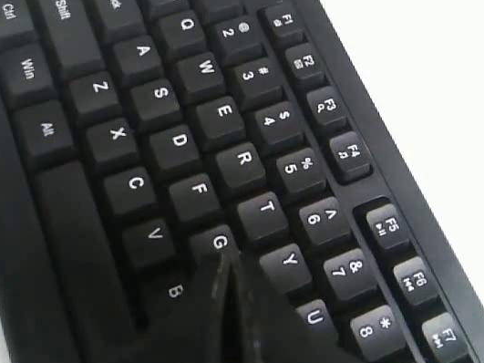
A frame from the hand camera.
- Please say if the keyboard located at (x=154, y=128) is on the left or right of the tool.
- left
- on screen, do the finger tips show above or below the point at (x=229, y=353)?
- above
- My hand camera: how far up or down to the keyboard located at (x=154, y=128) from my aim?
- 0.04 m up
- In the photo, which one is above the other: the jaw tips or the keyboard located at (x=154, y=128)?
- the keyboard located at (x=154, y=128)
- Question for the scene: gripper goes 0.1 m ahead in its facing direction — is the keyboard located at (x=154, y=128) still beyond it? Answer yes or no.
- no
